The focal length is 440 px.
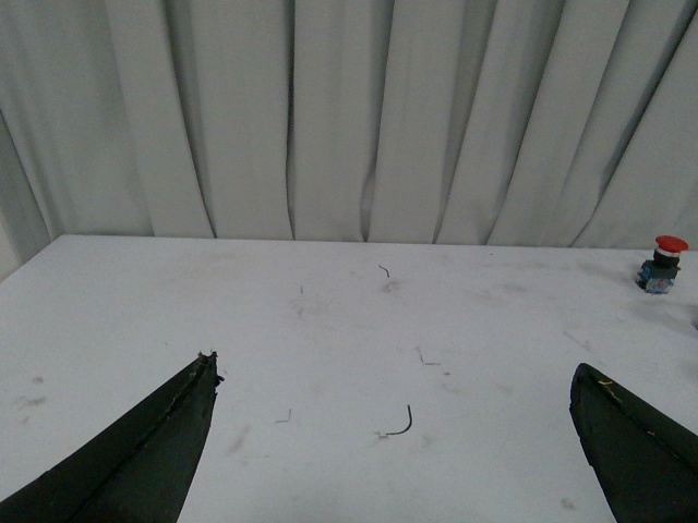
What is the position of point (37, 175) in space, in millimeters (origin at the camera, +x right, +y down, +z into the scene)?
(-444, -131, 614)

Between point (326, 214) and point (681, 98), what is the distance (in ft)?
1.622

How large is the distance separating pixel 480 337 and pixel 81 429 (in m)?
0.413

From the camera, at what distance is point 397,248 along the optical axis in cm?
68.2

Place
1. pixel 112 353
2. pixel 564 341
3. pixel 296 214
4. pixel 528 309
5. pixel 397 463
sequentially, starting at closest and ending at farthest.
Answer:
pixel 397 463 < pixel 112 353 < pixel 564 341 < pixel 528 309 < pixel 296 214

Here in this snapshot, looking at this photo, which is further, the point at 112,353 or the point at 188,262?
the point at 188,262

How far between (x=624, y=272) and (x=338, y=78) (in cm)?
50.2

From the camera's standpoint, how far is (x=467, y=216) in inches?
26.20

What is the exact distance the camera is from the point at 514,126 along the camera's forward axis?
58.3cm

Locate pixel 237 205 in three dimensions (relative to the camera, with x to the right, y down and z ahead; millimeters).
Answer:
(-167, -93, 649)

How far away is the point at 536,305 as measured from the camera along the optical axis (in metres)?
0.566

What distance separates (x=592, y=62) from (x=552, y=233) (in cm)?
25.8

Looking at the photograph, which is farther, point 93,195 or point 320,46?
point 93,195

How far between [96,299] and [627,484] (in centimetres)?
59.1

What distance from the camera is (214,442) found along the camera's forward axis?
1.215ft

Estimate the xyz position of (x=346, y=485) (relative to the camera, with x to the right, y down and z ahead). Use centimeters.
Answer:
(-0.2, 17.2, 34.2)

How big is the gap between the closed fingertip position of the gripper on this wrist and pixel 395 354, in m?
0.383

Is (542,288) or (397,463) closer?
(397,463)

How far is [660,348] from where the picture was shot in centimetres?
50.5

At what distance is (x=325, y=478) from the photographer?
1.137 ft

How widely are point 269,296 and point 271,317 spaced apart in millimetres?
43

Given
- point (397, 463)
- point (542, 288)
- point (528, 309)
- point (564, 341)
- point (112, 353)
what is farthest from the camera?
point (542, 288)

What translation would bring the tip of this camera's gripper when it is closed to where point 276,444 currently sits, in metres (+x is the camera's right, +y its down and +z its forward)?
(-0.071, 0.130, 0.271)

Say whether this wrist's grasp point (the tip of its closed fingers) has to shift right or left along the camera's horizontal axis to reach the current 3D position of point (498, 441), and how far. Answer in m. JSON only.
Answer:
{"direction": "right", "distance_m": 0.124}

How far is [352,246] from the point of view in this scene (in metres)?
0.683

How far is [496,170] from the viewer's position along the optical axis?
2.022 ft

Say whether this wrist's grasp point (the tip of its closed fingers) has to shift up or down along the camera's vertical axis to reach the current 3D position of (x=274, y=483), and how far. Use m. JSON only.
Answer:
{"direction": "down", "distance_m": 0.149}
